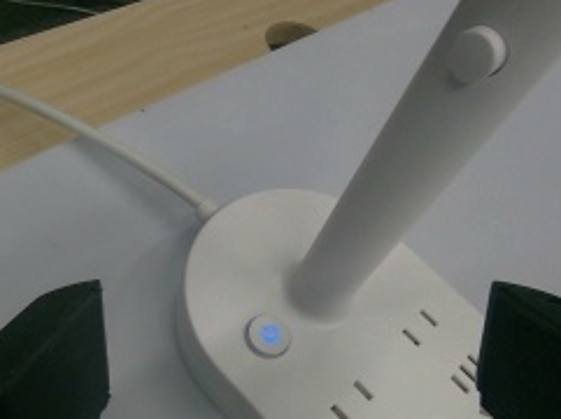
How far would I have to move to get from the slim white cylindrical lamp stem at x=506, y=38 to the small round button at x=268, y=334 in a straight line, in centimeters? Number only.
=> 11.4
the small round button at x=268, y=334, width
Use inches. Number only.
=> 0.6
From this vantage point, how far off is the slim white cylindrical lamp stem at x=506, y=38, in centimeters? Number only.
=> 8.9
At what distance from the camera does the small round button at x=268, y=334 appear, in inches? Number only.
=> 7.0
